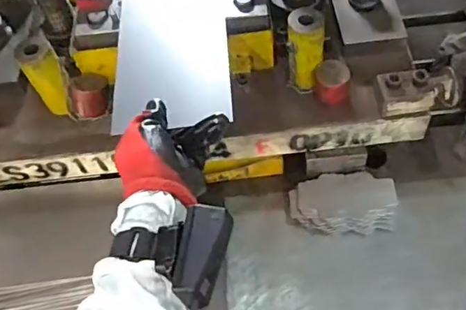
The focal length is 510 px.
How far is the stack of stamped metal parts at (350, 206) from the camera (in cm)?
64.7
